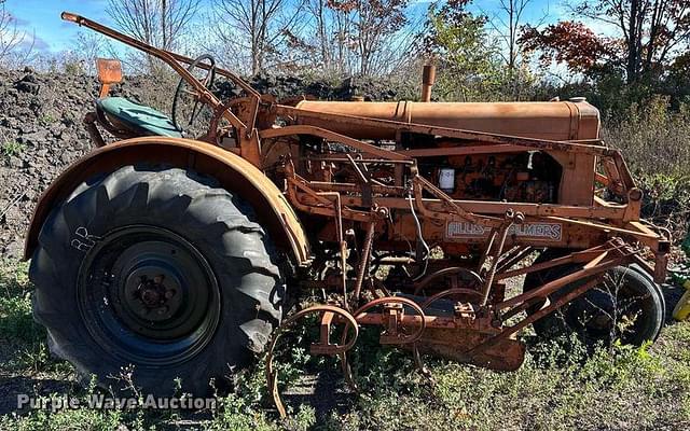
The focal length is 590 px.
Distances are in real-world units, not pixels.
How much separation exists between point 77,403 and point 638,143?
787cm

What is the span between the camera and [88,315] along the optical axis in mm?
3254

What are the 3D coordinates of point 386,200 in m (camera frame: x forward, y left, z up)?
(3.39, -0.24, 0.08)

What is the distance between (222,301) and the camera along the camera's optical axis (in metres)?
3.07

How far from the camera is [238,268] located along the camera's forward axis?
9.68 ft

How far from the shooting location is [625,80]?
11953 millimetres

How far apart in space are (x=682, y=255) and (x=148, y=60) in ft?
37.0

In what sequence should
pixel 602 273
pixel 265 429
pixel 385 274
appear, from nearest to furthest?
pixel 265 429, pixel 602 273, pixel 385 274

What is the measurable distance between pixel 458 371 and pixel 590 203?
4.09 ft

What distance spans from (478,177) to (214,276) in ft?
5.60

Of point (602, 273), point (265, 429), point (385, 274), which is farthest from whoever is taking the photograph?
point (385, 274)

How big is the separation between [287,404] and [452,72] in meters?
10.5

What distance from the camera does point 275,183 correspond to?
3721mm

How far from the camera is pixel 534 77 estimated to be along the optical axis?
12.8 metres

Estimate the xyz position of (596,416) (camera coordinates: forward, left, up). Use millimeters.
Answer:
(3105, -1315, -1050)

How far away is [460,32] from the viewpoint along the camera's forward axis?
42.3 ft

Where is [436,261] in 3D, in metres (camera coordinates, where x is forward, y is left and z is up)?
(3.88, -0.59, -0.30)

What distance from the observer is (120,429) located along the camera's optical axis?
2895 millimetres

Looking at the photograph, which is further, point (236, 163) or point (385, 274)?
point (385, 274)

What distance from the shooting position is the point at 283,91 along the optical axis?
37.8 ft

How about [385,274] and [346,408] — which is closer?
[346,408]

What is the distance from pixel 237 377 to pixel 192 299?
1.62 feet

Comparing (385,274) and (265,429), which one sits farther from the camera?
(385,274)
